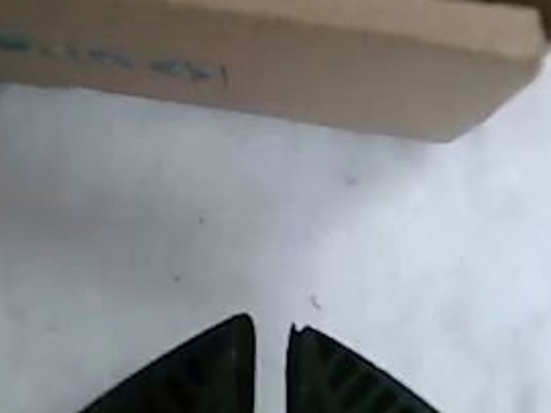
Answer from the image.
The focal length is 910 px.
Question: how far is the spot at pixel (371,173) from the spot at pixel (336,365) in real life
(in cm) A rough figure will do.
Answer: 5 centimeters

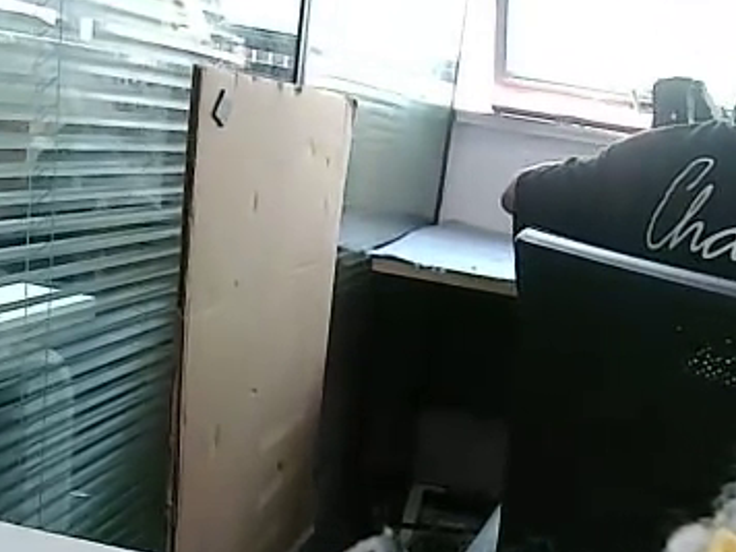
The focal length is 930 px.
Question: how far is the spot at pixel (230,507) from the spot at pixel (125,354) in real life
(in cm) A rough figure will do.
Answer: 29 centimeters

